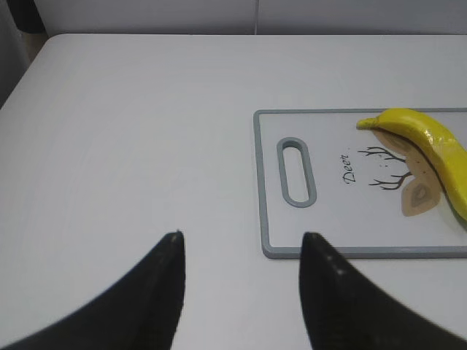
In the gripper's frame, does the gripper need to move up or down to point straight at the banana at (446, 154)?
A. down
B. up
A. down
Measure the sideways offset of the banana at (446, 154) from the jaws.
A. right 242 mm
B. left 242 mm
A. right 242 mm
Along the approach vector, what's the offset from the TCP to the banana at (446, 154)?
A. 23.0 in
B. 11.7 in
B. 11.7 in
